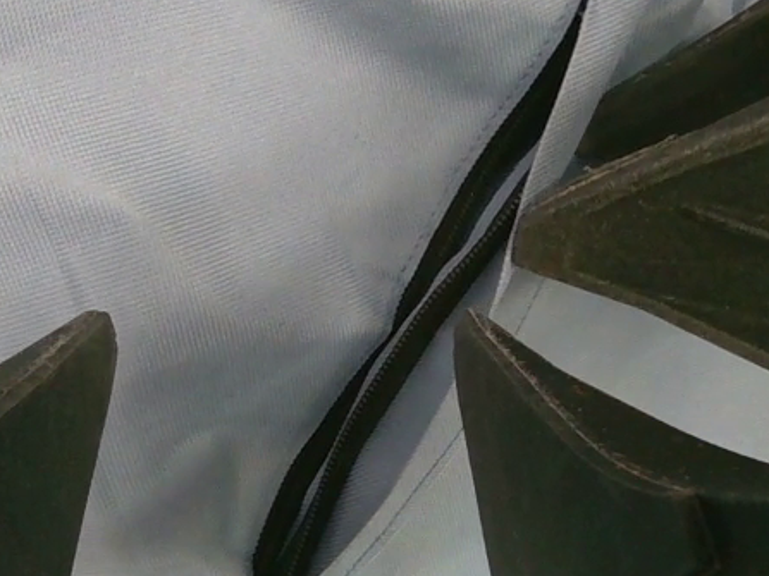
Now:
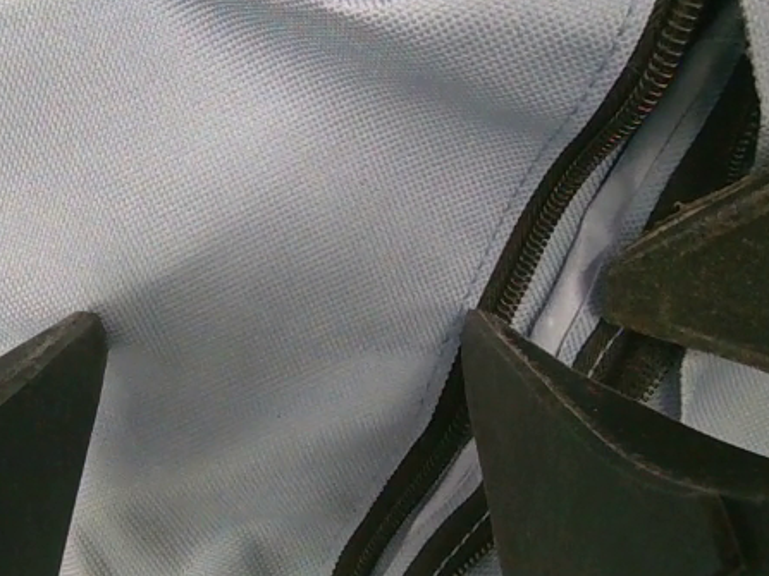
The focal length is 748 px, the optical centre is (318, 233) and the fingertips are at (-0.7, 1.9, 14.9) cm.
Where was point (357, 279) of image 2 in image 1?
[341, 211]
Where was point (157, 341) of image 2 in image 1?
[173, 243]
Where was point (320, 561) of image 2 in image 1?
[274, 459]
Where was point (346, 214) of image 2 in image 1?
[342, 159]
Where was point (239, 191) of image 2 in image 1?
[261, 130]
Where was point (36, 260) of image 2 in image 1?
[82, 154]
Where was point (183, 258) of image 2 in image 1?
[206, 175]
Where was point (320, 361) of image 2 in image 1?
[299, 276]
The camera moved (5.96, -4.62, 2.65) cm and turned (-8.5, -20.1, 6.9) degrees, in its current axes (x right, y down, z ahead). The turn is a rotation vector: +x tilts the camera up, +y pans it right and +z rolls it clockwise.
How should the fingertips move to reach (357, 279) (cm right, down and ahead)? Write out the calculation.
Same point in image 1: (341, 211)
Lens distortion: small
Corrected for the turn = (341, 211) rotated by (8.5, 20.1, -6.9) degrees = (610, 72)
Parallax in x = 610 - 357 = 253 px
Pixels from centre = 610 - 318 = 292 px
Depth = (focal length · move right - pixels from centre · move ahead) / parallax = (748 · 5.96 - 292 · 2.65) / 253 = (4458.08 - 773.8) / 253 = 3684.28 / 253 = 14.6 cm
Right of the camera = (x - centre x) · depth / focal length = (357 - 318) · 14.6 / 748 = 0.8 cm
Down from the camera = (y - centre y) · depth / focal length = (279 - 233) · 14.6 / 748 = 0.9 cm
Offset = (right, down, depth) - fingertips = (0.8, 0.9, 14.6) - (-0.7, 1.9, 14.9) = (1.5, -1.0, -0.3) cm
Is that point where the fingertips would close? maybe
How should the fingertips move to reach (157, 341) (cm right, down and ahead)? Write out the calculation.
Same point in image 1: (173, 243)
Lens distortion: small
Corrected for the turn = (173, 243) rotated by (8.5, 20.1, -6.9) degrees = (433, 132)
Parallax in x = 433 - 157 = 276 px
Pixels from centre = 433 - 318 = 115 px
Depth = (focal length · move right - pixels from centre · move ahead) / parallax = (748 · 5.96 - 115 · 2.65) / 276 = (4458.08 - 304.75) / 276 = 4153.33 / 276 = 15.0 cm
Right of the camera = (x - centre x) · depth / focal length = (157 - 318) · 15.0 / 748 = -3.2 cm
Down from the camera = (y - centre y) · depth / focal length = (341 - 233) · 15.0 / 748 = 2.2 cm
Offset = (right, down, depth) - fingertips = (-3.2, 2.2, 15.0) - (-0.7, 1.9, 14.9) = (-2.5, 0.3, 0.1) cm
Is that point where the fingertips would close? maybe
